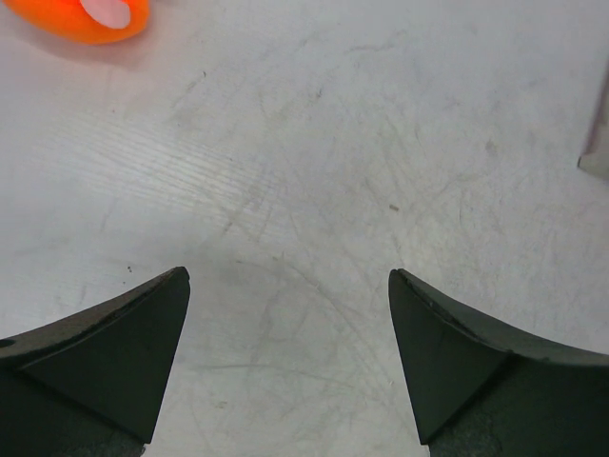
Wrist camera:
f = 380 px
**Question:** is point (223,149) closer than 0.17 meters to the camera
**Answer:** no

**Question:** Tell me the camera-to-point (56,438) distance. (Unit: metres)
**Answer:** It's about 0.072 meters away.

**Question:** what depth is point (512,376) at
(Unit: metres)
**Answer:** Its depth is about 0.062 meters.

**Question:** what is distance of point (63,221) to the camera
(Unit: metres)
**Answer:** Its depth is about 0.268 meters.

